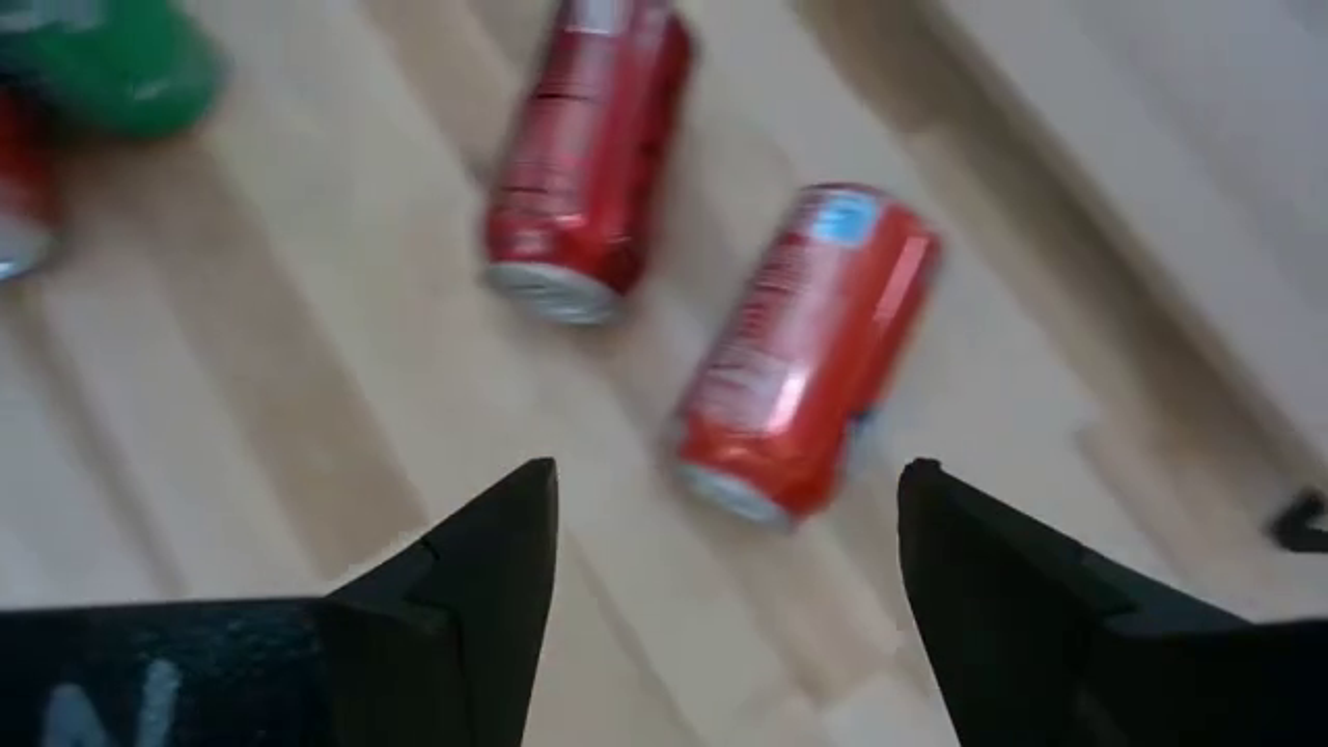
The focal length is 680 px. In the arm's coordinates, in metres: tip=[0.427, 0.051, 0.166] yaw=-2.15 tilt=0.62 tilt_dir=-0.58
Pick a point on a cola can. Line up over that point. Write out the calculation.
Cola can: pixel (30, 208)
Where the gripper would land: (698, 529)
Gap right in the image ≈ -0.252 m
Gap up in the image ≈ 0.115 m
Image right, in the arm's axes = (cos(yaw), sin(yaw)) = (cos(-2.15), sin(-2.15)) = (-0.547, -0.837)
Image up, in the arm's axes = (-sin(yaw), cos(yaw)) = (0.837, -0.547)
Move = gap right * image right + gap up * image up = -0.252 * (-0.547, -0.837) + 0.115 * (0.837, -0.547) = (0.234, 0.148) m
New position = tip + move = (0.427, 0.051) + (0.234, 0.148) = (0.661, 0.199) m
Distance to move = sqrt(0.234^2 + 0.148^2) = 0.277 m
Lined up already (within 0.02 m)? 0.277 >= 0.02, so no
